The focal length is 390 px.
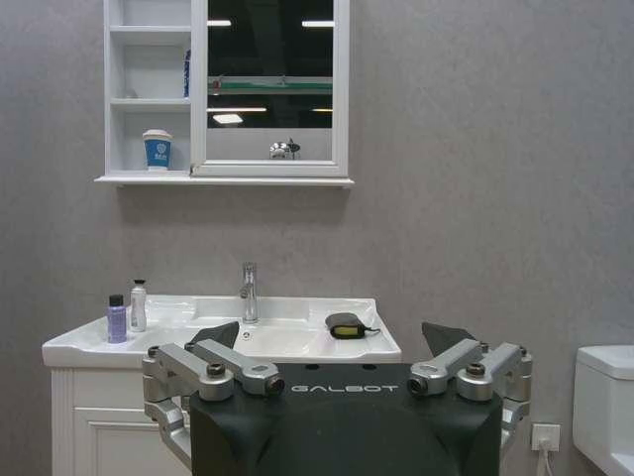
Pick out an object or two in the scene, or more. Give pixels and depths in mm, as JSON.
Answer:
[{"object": "white pump bottle", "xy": [140, 306], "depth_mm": 1108}]

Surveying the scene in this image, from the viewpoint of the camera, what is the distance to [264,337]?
118.9cm

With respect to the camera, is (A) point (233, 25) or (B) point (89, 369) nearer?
(B) point (89, 369)

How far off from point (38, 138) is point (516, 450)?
187.9 centimetres

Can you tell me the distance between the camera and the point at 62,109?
4.289ft

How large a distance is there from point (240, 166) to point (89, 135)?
56.9cm

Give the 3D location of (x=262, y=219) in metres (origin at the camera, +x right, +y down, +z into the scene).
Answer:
(-0.167, -0.072, 1.304)

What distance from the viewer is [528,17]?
1253mm

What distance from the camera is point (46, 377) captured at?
1.28 m

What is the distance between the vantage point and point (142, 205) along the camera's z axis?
4.306 ft

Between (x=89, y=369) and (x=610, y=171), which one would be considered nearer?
(x=89, y=369)

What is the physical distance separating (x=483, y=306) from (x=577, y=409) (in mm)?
446

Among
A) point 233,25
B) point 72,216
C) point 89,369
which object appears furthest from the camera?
point 72,216

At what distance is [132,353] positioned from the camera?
843 millimetres

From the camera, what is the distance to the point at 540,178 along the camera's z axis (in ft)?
4.18

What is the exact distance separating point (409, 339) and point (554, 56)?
41.39 inches

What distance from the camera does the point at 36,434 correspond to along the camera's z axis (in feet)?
4.47

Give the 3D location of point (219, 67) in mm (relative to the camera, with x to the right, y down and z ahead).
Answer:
(-286, -538, 1197)
